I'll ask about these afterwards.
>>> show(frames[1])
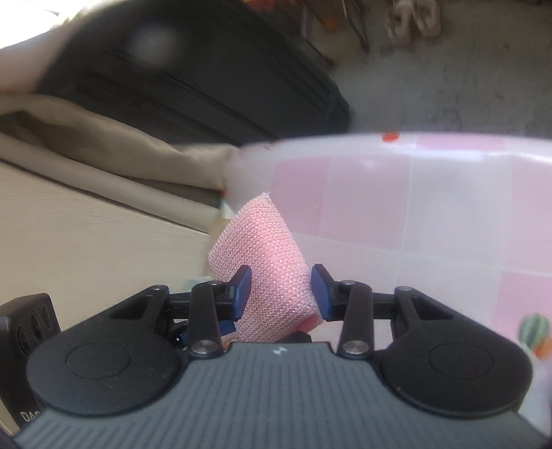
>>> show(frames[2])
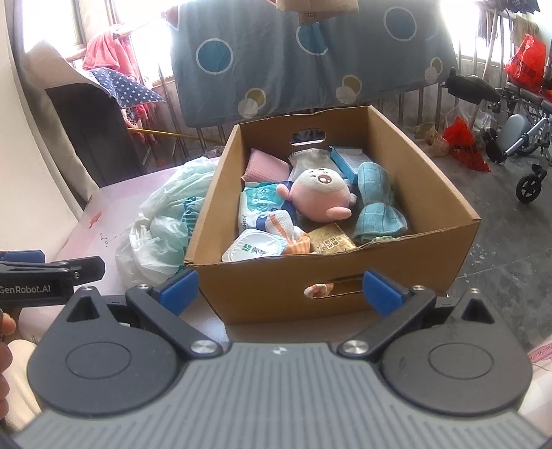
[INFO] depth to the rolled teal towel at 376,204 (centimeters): 36.3
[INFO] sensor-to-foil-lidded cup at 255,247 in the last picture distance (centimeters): 29.1
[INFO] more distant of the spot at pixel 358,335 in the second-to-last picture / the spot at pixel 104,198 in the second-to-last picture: spot at pixel 104,198 in the second-to-last picture
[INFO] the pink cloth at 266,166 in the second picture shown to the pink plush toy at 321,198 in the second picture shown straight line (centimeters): 17.4
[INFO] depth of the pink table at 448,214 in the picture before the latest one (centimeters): 19.5
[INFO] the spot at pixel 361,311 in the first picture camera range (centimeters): 7.6
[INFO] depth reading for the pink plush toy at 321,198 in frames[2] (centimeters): 37.1
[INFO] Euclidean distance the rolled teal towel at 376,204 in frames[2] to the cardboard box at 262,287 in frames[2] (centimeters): 21.5
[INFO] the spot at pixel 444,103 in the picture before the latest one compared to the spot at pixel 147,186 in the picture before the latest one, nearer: spot at pixel 147,186 in the picture before the latest one
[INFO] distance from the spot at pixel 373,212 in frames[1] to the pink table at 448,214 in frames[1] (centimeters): 8.1
